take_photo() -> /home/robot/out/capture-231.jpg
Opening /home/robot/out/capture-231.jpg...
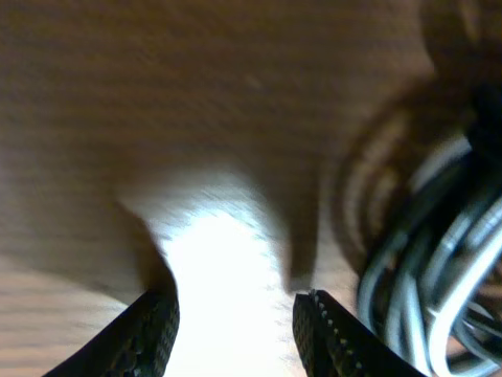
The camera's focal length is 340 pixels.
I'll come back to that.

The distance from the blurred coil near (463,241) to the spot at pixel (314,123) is 0.044 m.
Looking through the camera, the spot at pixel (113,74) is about 0.062 m away.
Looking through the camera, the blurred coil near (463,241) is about 0.080 m away.
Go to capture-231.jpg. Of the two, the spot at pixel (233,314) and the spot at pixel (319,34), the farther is the spot at pixel (233,314).
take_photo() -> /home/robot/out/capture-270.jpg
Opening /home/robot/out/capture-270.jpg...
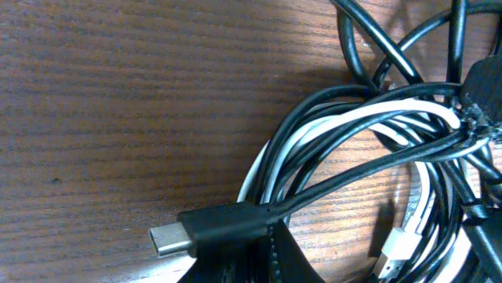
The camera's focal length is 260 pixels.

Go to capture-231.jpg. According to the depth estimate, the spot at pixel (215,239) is 0.086 m from the camera.
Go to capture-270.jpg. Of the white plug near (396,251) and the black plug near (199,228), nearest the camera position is the black plug.
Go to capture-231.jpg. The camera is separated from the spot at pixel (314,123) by 0.075 m.
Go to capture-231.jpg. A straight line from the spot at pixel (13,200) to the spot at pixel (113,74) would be 0.036 m long.
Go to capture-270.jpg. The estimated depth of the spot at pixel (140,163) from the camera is 0.083 m.
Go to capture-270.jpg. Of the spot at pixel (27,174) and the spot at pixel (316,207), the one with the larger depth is the spot at pixel (316,207).
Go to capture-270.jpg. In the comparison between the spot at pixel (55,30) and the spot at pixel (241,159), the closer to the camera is the spot at pixel (55,30).
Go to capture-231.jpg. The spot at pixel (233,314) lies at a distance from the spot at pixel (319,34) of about 0.078 m.
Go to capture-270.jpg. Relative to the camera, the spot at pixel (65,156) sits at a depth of 0.075 m.
